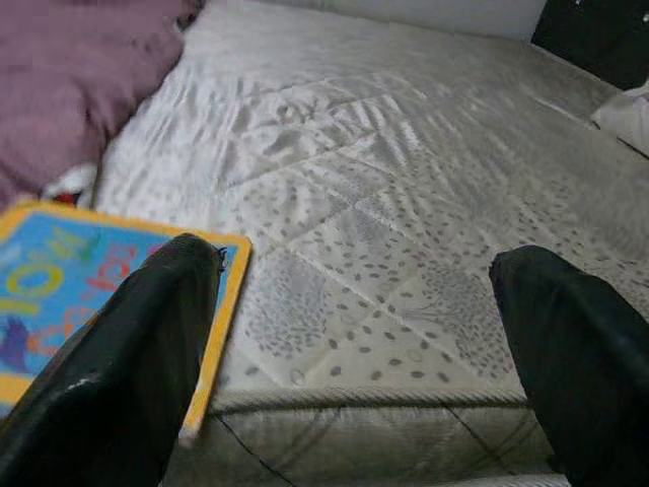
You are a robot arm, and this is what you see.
For this image, determine the depth of the book at x=92, y=294. about 27.5 centimetres
How far does the camera sit from the spot at x=239, y=440? about 24.3 centimetres
Along the viewing direction, how far away is the spot at x=394, y=86? about 78.5 centimetres
Depth reading at the spot at x=382, y=142? about 57.1 centimetres
I'm trying to tell which is farther from the camera, the spot at x=500, y=288 or the spot at x=118, y=302. the spot at x=500, y=288
What's the z-distance of the spot at x=558, y=323 from the camera? about 7.4 centimetres
Guess how far the spot at x=354, y=251 is from the lens. about 37.2 centimetres
